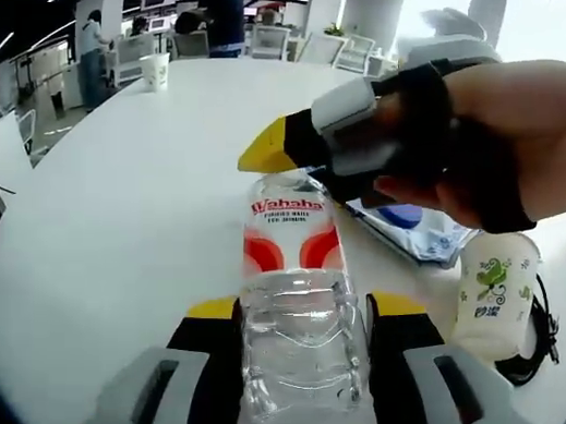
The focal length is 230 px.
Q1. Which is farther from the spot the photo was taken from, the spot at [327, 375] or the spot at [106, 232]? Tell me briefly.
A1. I think the spot at [106, 232].

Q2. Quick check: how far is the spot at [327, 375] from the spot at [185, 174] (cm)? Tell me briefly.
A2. Just about 20.8 centimetres.

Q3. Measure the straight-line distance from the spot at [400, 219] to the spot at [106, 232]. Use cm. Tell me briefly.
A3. I'd say 25.8 centimetres.

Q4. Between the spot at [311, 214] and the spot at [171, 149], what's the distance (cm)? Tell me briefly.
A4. Roughly 21.2 centimetres in a straight line.

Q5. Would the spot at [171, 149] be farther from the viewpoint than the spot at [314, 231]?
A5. Yes.

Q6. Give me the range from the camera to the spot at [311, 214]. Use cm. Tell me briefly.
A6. 10.9 centimetres.

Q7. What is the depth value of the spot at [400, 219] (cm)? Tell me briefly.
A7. Around 18.9 centimetres.

